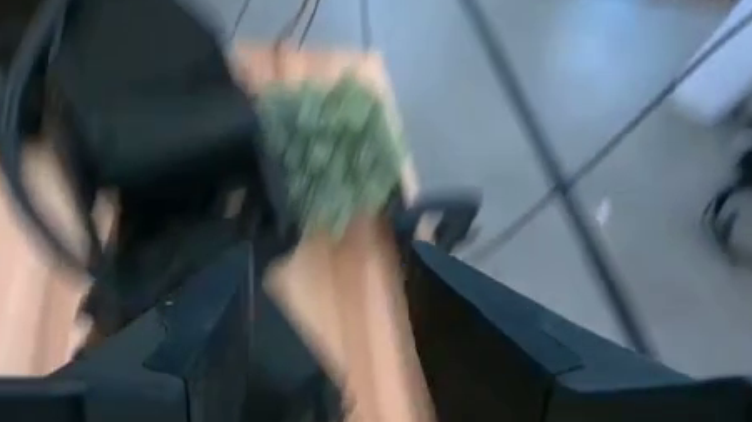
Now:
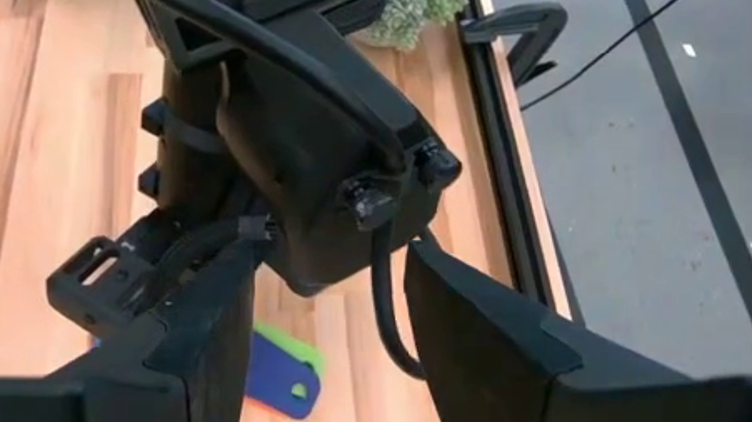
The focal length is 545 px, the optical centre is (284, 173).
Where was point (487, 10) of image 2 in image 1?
[413, 193]
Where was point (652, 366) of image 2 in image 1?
on the gripper
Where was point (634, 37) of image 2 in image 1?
[556, 197]
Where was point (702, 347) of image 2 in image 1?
out of view
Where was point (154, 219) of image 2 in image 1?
out of view
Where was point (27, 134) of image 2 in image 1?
out of view
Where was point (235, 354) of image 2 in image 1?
on the gripper
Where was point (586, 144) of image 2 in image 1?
hidden
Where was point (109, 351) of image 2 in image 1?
on the gripper
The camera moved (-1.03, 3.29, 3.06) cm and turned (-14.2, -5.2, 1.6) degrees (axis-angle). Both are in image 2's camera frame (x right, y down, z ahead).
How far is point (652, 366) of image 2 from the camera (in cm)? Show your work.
Same point in image 1: it moves with the camera, so can't triangulate
Depth by eye ≈ 6.0 cm
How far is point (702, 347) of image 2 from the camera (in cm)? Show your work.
Same point in image 1: out of view, so can't triangulate
Depth by eye ≈ 123.6 cm
